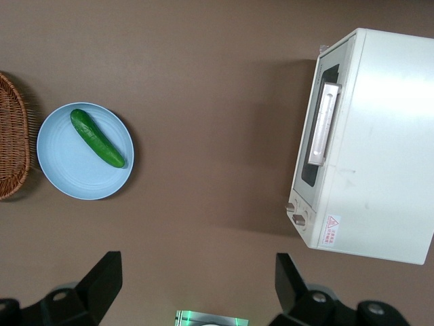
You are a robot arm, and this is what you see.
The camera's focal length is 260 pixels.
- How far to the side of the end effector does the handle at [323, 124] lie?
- 17.6 cm to the right
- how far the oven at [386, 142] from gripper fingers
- 38.2 cm
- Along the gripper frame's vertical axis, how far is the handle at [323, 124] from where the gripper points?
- 8.1 cm up
